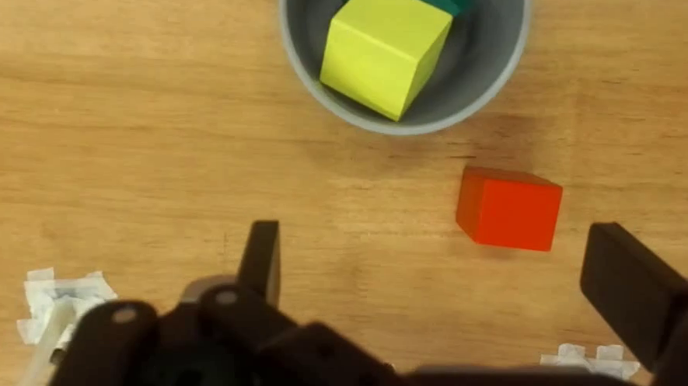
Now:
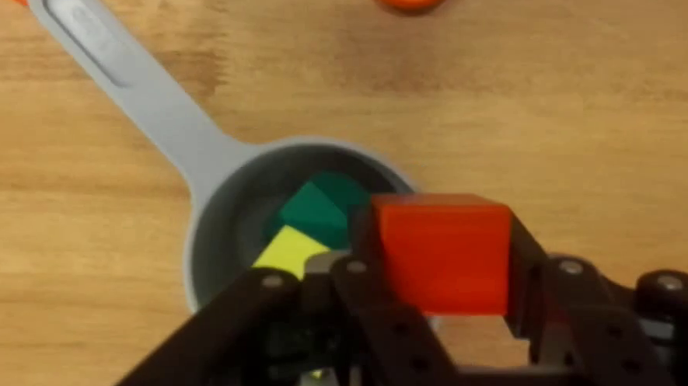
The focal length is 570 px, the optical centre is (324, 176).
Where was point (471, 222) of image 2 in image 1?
moved
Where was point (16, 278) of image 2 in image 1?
[85, 60]
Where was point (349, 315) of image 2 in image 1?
on the gripper
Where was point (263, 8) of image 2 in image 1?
out of view
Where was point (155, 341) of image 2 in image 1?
[219, 127]
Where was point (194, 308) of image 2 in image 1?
[289, 41]
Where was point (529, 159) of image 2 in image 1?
out of view
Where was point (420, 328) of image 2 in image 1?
on the gripper
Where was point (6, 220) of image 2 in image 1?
[76, 1]
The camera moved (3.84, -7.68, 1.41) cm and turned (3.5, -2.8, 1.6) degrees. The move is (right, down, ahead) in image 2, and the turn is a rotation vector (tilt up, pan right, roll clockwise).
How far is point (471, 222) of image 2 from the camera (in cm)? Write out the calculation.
Match in image 1: it moved, so can't triangulate
Depth ~ 14.5 cm
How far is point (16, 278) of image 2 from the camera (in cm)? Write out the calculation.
Match in image 1: (85, 60)
Lens distortion: small
With the camera's turn undone = (85, 60) rotated by (-3.5, 2.8, -1.6) degrees = (117, 104)
Disparity in y = 104 - 278 = -174 px
Pixels from centre = 104 - 176 = -72 px
Depth = (focal length * move down - pixels from centre * move ahead) / disparity = (570 * (-7.68) - (-72) * 1.41) / (-174) = (-4377.6 - (-101.52)) / (-174) = -4276.08 / (-174) = 24.6 cm
